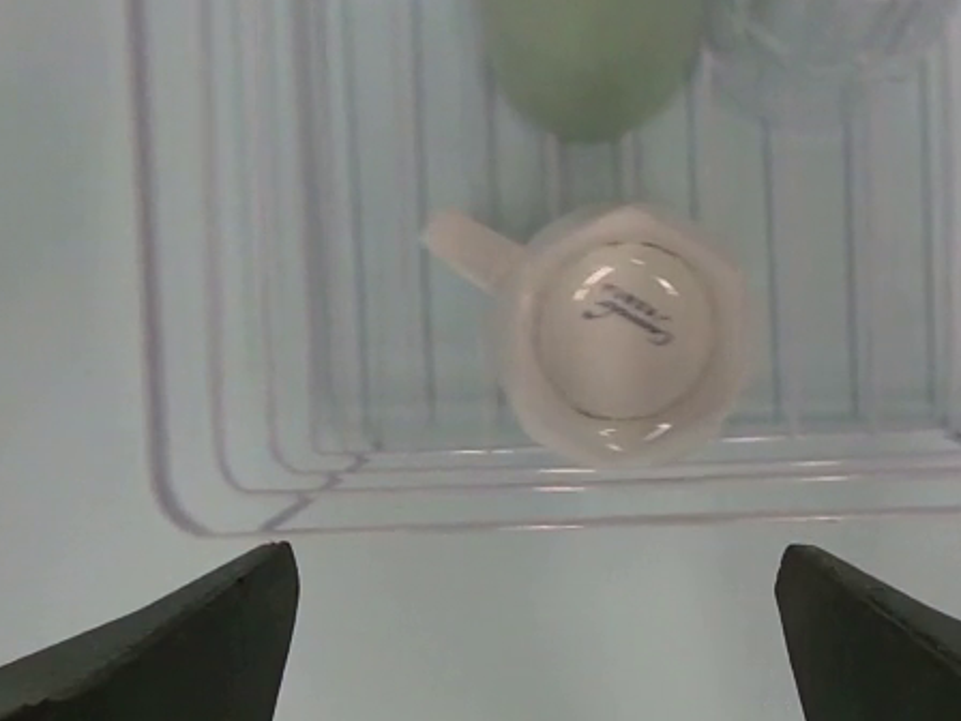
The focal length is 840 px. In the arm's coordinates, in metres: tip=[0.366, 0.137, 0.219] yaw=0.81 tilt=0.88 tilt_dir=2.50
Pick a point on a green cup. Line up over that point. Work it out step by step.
Green cup: pixel (590, 28)
Going straight down, the gripper lands at: (609, 502)
Offset right in the picture ~ 0.003 m
Offset up in the picture ~ 0.138 m
Picture right, in the arm's axes = (cos(yaw), sin(yaw)) = (cos(0.81), sin(0.81)) = (0.689, 0.724)
Picture up, in the arm's axes = (-sin(yaw), cos(yaw)) = (-0.724, 0.689)
Move = offset right * picture right + offset up * picture up = 0.003 * (0.689, 0.724) + 0.138 * (-0.724, 0.689) = (-0.098, 0.097) m
New position = tip + move = (0.366, 0.137) + (-0.098, 0.097) = (0.268, 0.234) m
Length of the move = sqrt((-0.098)**2 + 0.097**2) = 0.138 m
Lined up already (within 0.02 m)? 0.138 >= 0.02, so no
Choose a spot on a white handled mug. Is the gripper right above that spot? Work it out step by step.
White handled mug: pixel (625, 318)
Going straight down, the gripper lands at: (609, 502)
Offset right in the picture ~ 0.013 m
Offset up in the picture ~ 0.053 m
Picture right, in the arm's axes = (cos(yaw), sin(yaw)) = (cos(0.81), sin(0.81)) = (0.689, 0.724)
Picture up, in the arm's axes = (-sin(yaw), cos(yaw)) = (-0.724, 0.689)
Move = offset right * picture right + offset up * picture up = 0.013 * (0.689, 0.724) + 0.053 * (-0.724, 0.689) = (-0.029, 0.046) m
New position = tip + move = (0.366, 0.137) + (-0.029, 0.046) = (0.337, 0.183) m
Length of the move = sqrt((-0.029)**2 + 0.046**2) = 0.054 m
Lined up (within 0.02 m)? 0.054 >= 0.02, so no
